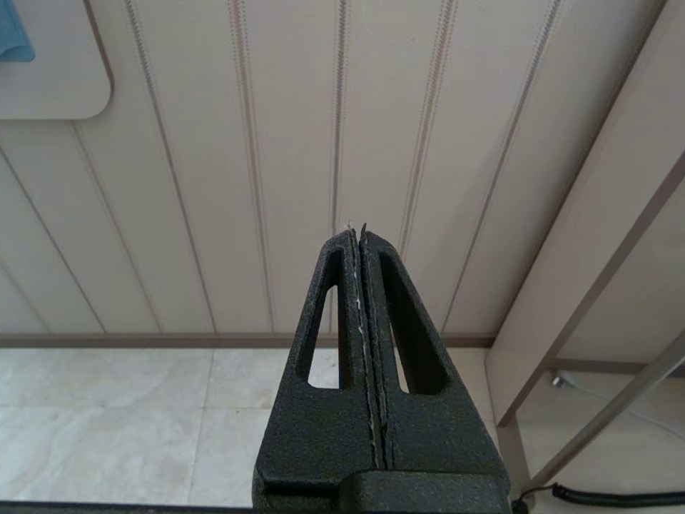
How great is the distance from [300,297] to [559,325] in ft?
1.478

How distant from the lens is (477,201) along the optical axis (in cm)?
73.8

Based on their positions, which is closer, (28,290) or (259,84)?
(259,84)

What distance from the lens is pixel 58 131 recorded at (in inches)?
24.15

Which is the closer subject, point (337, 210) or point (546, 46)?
point (546, 46)

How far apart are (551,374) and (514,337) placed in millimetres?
187

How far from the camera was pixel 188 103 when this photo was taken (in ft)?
1.964

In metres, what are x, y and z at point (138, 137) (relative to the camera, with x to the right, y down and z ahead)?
(-0.281, -0.165, 0.630)

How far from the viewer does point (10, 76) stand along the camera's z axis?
0.544 meters

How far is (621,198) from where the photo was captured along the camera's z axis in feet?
1.854

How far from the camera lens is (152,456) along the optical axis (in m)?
0.815

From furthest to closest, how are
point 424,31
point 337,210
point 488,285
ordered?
point 488,285 → point 337,210 → point 424,31

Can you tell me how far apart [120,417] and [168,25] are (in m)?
0.696

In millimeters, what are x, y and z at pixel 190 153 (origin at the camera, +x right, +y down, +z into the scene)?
(-217, -147, 654)

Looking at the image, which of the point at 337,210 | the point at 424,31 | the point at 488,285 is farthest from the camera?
the point at 488,285

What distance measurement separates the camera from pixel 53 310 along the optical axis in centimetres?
88.5

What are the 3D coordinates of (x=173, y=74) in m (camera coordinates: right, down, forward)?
(-0.211, -0.227, 0.571)

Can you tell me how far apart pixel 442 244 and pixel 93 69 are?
57.2 centimetres

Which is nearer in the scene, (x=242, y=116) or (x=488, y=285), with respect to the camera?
(x=242, y=116)

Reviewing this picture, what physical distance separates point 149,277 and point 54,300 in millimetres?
207

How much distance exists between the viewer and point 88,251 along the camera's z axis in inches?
30.59

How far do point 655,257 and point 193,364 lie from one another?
0.855m

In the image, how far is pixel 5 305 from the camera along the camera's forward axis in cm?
86.9
